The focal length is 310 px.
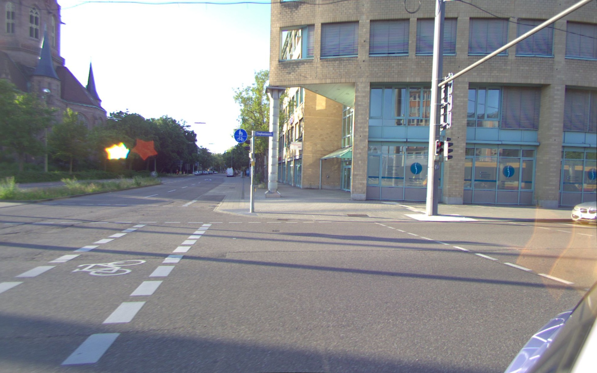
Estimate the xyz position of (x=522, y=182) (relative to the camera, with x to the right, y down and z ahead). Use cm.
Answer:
(1350, -4, 1831)

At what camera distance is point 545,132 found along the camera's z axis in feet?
58.7

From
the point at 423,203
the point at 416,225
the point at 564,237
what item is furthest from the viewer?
the point at 423,203

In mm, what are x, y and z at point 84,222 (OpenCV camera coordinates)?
(-6019, 1086, 8833)

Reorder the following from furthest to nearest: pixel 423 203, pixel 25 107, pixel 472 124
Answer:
pixel 25 107, pixel 472 124, pixel 423 203

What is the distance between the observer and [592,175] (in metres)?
18.6

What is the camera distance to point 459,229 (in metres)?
9.77

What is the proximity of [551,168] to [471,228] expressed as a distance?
38.5 ft

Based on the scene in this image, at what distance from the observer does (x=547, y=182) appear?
17.7 meters

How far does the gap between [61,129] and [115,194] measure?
3428 cm

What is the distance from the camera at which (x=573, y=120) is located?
720 inches

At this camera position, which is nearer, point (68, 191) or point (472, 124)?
point (68, 191)

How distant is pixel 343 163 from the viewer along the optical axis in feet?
98.9

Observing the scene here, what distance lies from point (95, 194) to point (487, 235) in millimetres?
20108

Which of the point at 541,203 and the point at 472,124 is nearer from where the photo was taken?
the point at 541,203

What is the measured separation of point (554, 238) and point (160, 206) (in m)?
14.5

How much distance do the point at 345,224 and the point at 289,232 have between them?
2827 millimetres

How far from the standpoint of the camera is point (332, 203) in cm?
1614

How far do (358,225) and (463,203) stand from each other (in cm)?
981

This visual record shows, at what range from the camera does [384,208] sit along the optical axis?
14690 mm

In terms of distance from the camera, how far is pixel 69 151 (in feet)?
148

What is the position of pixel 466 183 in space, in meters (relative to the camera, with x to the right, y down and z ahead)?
(10.28, 0.04, 18.48)

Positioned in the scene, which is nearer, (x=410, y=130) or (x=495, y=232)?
(x=495, y=232)
